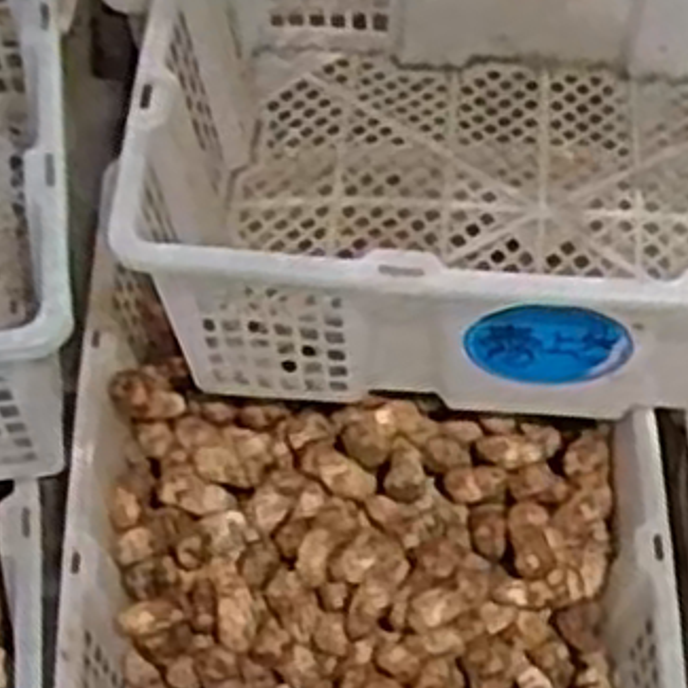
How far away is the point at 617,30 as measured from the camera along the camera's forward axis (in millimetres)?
1097

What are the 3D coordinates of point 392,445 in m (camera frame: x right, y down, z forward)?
(0.032, 0.066, 0.964)

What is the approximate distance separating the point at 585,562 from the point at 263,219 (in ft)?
1.063

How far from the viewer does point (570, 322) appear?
83.2 centimetres

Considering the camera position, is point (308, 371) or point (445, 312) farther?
point (308, 371)

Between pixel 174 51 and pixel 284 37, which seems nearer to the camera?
pixel 174 51

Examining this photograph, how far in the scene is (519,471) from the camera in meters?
0.972

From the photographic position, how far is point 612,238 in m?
1.007

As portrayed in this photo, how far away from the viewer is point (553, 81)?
1.113 meters

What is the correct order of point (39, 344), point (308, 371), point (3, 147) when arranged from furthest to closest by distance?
point (3, 147) > point (308, 371) > point (39, 344)

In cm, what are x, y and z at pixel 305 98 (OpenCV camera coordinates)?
(-2.7, -17.7, 110.0)

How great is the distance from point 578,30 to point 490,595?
0.433 meters

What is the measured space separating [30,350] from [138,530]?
21.1 centimetres

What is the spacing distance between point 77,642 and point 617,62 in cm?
57.4

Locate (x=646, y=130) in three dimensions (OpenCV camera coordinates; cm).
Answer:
(21.8, -15.3, 108.3)

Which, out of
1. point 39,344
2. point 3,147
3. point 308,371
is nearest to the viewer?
point 39,344

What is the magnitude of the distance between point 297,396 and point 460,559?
0.478ft

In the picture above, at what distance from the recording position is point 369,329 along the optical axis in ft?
2.845

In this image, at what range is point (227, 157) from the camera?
1051mm

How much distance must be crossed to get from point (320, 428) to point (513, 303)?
0.714 feet

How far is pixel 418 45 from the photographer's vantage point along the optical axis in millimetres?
1135

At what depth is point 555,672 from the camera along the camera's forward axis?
37.08 inches

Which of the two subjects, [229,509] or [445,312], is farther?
[229,509]
